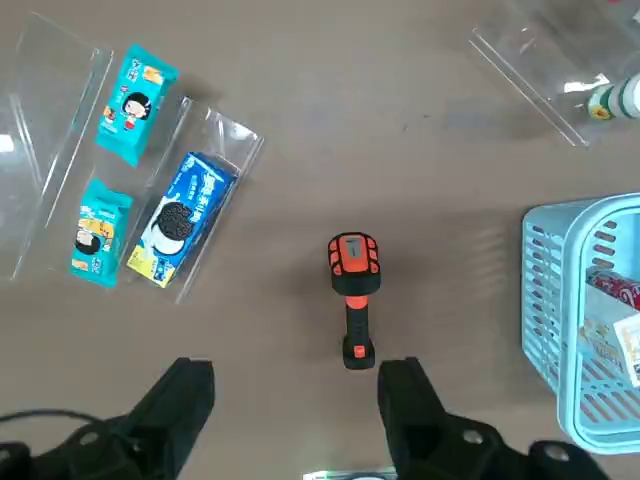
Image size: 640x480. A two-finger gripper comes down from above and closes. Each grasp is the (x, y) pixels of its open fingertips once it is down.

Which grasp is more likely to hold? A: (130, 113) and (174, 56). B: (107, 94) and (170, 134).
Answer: B

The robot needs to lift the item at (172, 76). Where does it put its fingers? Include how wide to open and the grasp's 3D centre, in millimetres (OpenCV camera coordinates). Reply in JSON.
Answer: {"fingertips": [[112, 85], [168, 133]], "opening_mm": 83, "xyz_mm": [-218, -160, 458]}

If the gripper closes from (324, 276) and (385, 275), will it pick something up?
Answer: Yes

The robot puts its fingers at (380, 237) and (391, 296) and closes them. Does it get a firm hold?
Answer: No

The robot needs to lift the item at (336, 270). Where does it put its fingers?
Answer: [[325, 271], [383, 267]]

